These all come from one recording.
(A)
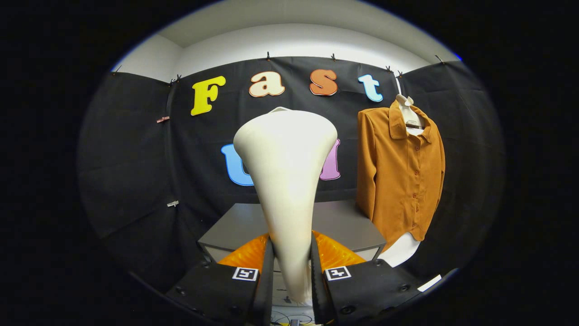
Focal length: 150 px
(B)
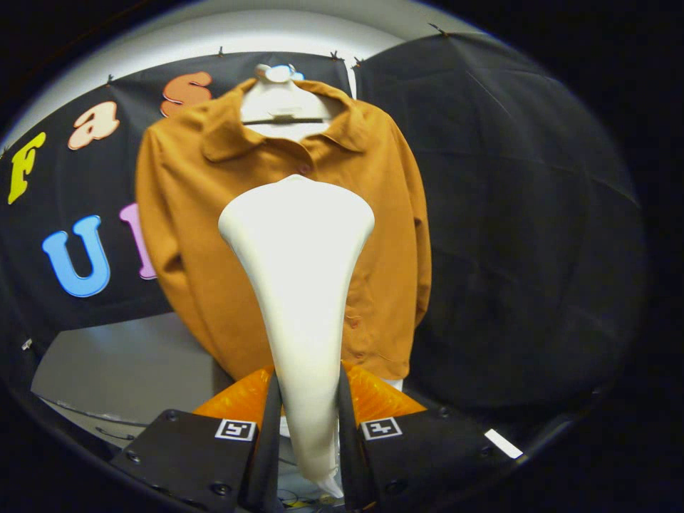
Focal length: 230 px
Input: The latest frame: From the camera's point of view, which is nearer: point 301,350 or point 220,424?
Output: point 220,424
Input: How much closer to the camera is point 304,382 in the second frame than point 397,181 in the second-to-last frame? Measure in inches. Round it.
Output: 12
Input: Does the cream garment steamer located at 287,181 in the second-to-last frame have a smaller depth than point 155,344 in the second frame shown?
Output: yes
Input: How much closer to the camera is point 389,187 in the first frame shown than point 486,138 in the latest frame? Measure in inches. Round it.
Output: 3
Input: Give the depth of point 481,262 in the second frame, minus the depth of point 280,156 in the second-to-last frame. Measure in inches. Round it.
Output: 20
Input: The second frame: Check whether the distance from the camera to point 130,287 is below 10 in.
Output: no
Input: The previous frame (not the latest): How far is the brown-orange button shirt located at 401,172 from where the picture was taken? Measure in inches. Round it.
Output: 16
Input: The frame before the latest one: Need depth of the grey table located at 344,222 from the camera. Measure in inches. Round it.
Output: 18
